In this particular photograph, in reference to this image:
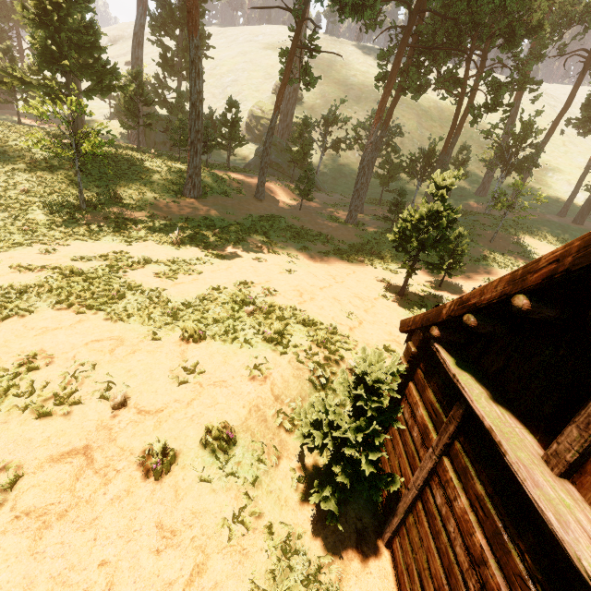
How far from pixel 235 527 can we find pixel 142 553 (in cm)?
142

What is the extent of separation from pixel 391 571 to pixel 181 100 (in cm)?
3868

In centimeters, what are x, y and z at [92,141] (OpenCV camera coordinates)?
(-1089, -826, 1588)

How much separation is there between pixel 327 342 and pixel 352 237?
16.2 metres

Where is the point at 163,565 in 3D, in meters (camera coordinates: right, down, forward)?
(-1.98, 4.07, 4.45)

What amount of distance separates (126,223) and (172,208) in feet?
11.5

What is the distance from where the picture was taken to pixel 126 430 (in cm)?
586

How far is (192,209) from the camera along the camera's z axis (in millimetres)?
19266

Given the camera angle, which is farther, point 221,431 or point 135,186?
point 135,186

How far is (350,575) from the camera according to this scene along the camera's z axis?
5.03 m

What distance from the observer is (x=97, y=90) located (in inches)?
752

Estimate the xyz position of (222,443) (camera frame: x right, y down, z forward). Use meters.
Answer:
(-1.46, 2.94, 5.87)

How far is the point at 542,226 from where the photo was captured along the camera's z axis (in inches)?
1211

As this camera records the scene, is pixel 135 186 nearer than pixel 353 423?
No

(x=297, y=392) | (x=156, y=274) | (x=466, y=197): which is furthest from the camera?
(x=466, y=197)

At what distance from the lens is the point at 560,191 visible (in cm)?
4531

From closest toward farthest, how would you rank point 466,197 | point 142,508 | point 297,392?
point 142,508, point 297,392, point 466,197

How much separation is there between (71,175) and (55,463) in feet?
63.4

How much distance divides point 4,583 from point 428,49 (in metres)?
32.0

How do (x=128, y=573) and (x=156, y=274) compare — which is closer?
(x=128, y=573)

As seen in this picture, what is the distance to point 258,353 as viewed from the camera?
26.4 ft

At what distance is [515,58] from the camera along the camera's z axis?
25359mm

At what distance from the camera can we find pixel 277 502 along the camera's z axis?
5664 millimetres
